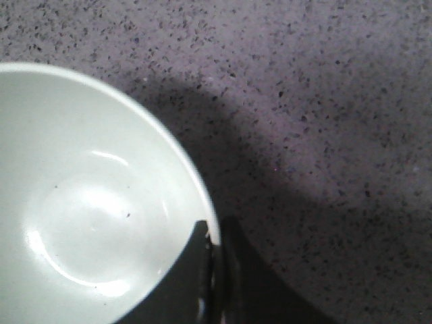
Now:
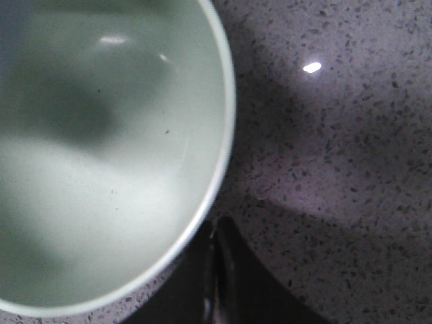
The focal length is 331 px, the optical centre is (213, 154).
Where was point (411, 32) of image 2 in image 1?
[384, 147]
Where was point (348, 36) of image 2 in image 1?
[327, 144]
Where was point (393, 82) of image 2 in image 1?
[366, 193]
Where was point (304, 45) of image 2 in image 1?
[286, 149]
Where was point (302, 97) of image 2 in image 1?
[283, 198]
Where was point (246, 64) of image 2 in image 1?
[232, 161]
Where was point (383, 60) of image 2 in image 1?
[357, 170]
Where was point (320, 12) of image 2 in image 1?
[301, 118]
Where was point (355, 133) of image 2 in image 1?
[330, 237]
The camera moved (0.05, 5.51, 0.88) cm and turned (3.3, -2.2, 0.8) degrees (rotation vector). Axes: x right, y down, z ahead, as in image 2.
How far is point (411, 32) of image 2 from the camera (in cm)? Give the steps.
Match in image 1: (384, 147)
Lens distortion: small
Without the rotation = (384, 147) rotated by (-3.3, 2.2, -0.8) degrees = (400, 164)
Parallax in y = 164 - 32 = 132 px
Pixels from centre = 164 - 154 = 10 px
Depth = (focal length * move down - pixels from centre * move ahead) / parallax = (331 * 5.51 - 10 * 0.88) / 132 = (1823.81 - 8.8) / 132 = 1815.01 / 132 = 13.8 cm
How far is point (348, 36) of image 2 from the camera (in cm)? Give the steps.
Match in image 1: (327, 144)
Lens distortion: small
Without the rotation = (327, 144) rotated by (-3.3, 2.2, -0.8) degrees = (341, 161)
Parallax in y = 161 - 36 = 125 px
Pixels from centre = 161 - 154 = 7 px
Depth = (focal length * move down - pixels from centre * move ahead) / parallax = (331 * 5.51 - 7 * 0.88) / 125 = (1823.81 - 6.16) / 125 = 1817.65 / 125 = 14.5 cm
